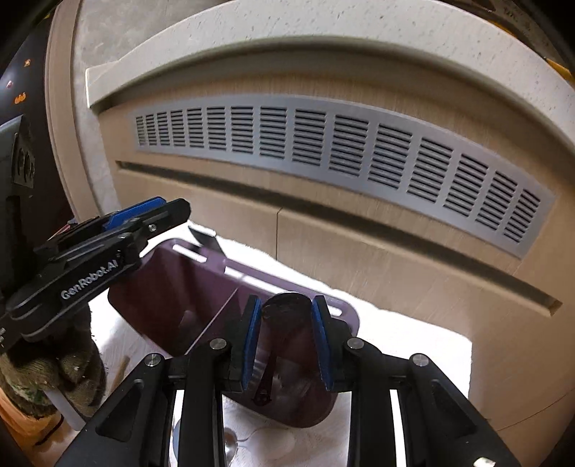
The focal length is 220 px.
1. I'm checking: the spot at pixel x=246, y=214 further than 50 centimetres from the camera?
nope
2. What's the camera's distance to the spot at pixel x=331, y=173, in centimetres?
Looks like 19.8 centimetres.
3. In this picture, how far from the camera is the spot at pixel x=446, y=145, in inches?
It's 5.2 inches away.
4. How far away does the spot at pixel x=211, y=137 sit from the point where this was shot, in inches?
9.1 inches.
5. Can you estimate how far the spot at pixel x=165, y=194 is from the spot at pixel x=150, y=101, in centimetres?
About 17.1 centimetres, straight-line.
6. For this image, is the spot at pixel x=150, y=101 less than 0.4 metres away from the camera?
yep
